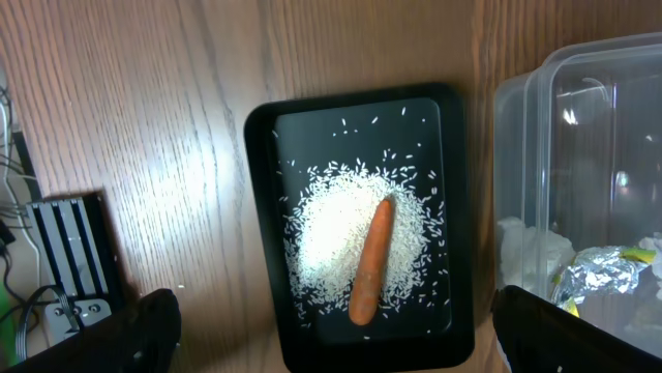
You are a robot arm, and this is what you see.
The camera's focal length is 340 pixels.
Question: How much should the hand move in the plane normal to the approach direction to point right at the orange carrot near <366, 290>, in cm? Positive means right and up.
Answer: 3.3, -16.6

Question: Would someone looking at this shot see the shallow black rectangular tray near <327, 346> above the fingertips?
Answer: no

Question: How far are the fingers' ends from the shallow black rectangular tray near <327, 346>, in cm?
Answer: 31.1

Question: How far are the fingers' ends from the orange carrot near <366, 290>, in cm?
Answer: 25.0

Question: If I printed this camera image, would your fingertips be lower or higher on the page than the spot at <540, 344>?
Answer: higher

